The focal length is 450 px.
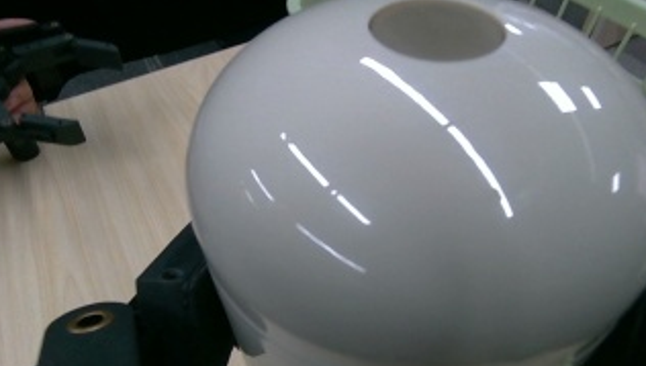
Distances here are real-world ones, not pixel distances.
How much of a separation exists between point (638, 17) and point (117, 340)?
381 millimetres

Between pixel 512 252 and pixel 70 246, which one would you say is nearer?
pixel 512 252

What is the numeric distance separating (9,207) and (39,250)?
6.6 centimetres

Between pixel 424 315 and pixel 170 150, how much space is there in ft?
1.436

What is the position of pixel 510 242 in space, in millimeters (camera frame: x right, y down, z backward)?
(20, 6, -47)

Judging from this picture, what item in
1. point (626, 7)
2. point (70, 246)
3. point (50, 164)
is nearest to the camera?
point (626, 7)

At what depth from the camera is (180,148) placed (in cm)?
45.2

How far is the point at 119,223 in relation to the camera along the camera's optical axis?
0.393 m

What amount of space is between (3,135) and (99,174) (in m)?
0.095

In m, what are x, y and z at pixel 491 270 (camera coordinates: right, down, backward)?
(0.018, 0.009, -0.046)

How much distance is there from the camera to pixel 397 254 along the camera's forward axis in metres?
0.047

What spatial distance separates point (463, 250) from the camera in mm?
46

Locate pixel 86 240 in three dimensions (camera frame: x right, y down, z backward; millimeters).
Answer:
(-197, 48, -383)

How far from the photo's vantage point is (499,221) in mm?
47

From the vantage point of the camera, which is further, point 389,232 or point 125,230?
point 125,230

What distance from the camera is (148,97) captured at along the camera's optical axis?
1.674 feet

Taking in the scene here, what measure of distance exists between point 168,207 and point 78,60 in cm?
15.8

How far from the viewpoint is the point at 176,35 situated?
1.315 m

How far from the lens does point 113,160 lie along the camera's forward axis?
445mm

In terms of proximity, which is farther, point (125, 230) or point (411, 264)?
point (125, 230)

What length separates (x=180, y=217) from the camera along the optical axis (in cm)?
39.3

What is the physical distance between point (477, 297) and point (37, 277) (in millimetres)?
402

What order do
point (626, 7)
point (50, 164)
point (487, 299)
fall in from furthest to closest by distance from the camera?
point (50, 164), point (626, 7), point (487, 299)
